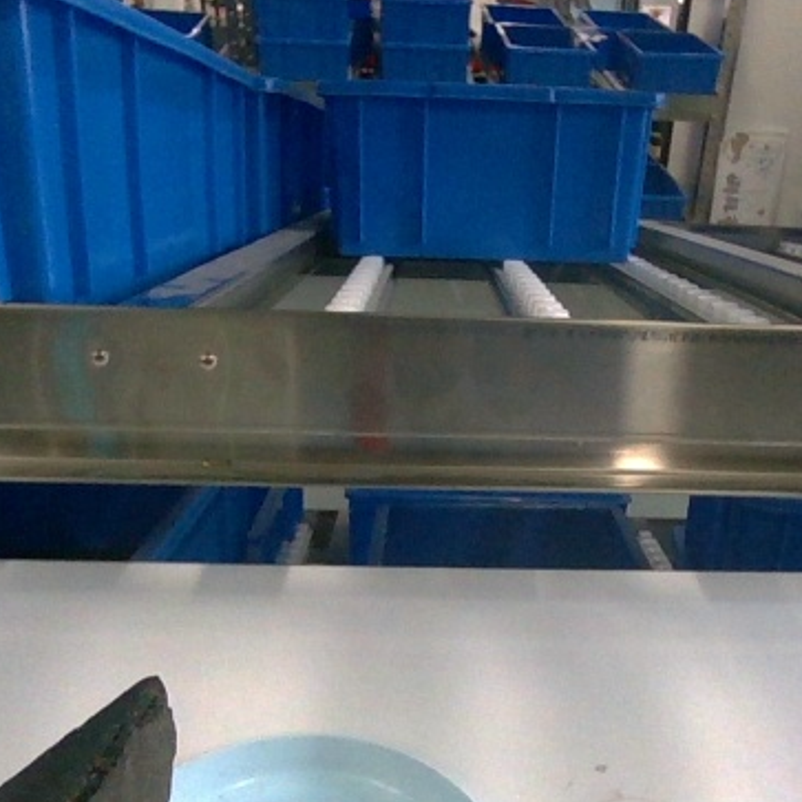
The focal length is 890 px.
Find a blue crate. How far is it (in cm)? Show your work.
Position in the image: (412, 142)
Endpoints: (335, 168), (642, 175)
Span in pixels = sqrt((642 - 335)^2 + (175 - 168)^2) = 307 px
Physical span: about 32.3 cm
Distance = focal length * physical span / span in pixels = 890 * 32.3 / 307 = 93.6 cm
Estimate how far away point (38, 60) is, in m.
0.43
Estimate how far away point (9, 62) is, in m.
0.42
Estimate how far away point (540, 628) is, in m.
0.54
